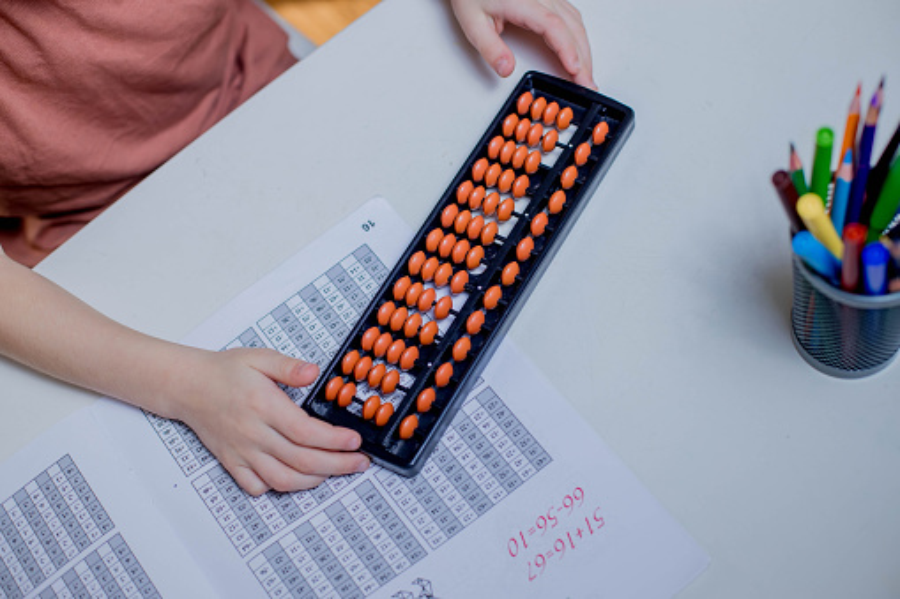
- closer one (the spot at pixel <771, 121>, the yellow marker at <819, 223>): the yellow marker at <819, 223>
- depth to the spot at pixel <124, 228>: 103 cm
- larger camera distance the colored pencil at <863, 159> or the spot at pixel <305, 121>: the spot at pixel <305, 121>
